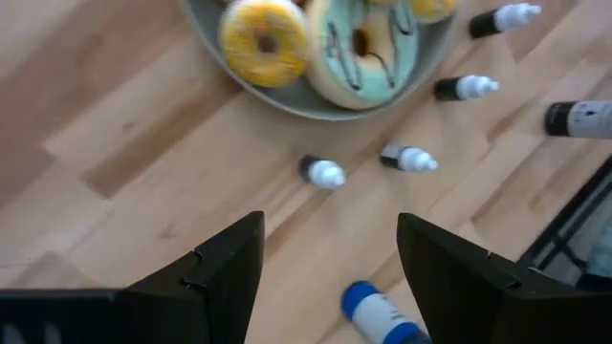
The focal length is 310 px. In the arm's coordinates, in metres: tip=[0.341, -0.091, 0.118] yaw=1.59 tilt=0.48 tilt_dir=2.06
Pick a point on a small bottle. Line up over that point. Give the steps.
Small bottle: at (575, 118)
Spot straight below the gripper: (254, 181)
Offset right in the picture ≈ 0.291 m
Offset up in the picture ≈ 0.044 m
Picture right, in the arm's axes = (cos(yaw), sin(yaw)) = (cos(1.59), sin(1.59)) = (-0.019, 1.000)
Picture up, in the arm's axes = (-sin(yaw), cos(yaw)) = (-1.000, -0.019)
Move = offset right × picture right + offset up × picture up = 0.291 × (-0.019, 1.000) + 0.044 × (-1.000, -0.019) = (-0.050, 0.290) m
Goal = tip + move = (0.341, -0.091) + (-0.050, 0.290) = (0.291, 0.199) m
Length of the move = √((-0.050)² + 0.290²) = 0.294 m
Lined up before the move (within 0.02 m)? 0.294 ≥ 0.02, so no
